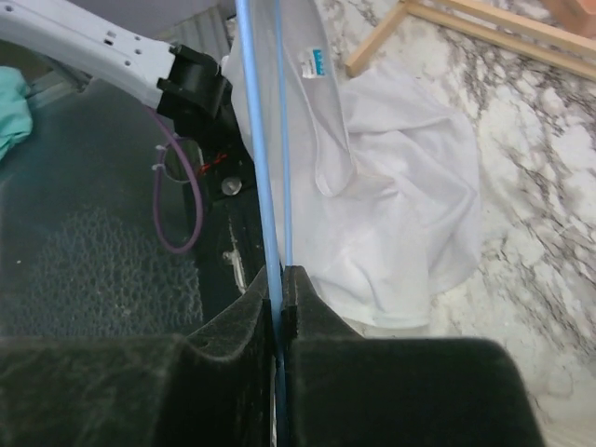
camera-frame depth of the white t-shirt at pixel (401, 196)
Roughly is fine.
The camera is 0.43 meters from the white t-shirt at pixel (401, 196).
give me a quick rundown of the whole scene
A black gripper at the bottom edge is in line with a long, thin blue item running up to the top of the frame. Behind it, white fabric lies over a marble-patterned surface, with a wooden frame at the upper right. On the left there's a white and black robot arm with a purple cable, over a dark floor, and some teal material at the edge.
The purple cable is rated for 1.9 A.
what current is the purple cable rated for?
The purple cable is rated for 1.9 A.
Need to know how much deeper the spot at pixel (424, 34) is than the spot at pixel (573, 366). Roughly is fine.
That's about 0.17 meters.
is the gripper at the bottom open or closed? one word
Closed
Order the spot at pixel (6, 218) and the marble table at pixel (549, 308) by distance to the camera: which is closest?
That would be the marble table at pixel (549, 308).
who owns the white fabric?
Can't tell who owns it from the photo.
